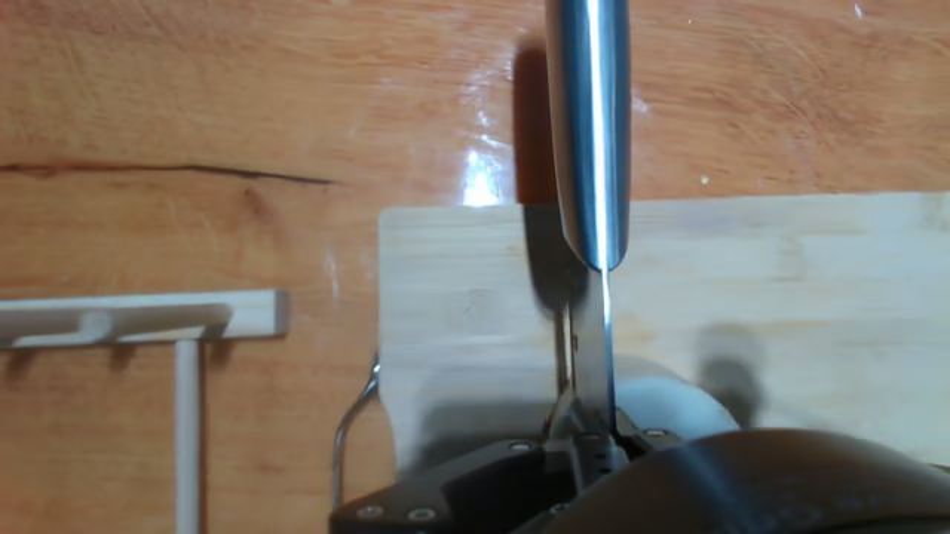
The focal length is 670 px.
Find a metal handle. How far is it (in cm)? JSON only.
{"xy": [588, 22], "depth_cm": 17.3}
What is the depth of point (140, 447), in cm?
29.3
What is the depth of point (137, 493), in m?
0.291
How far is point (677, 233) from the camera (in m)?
0.287
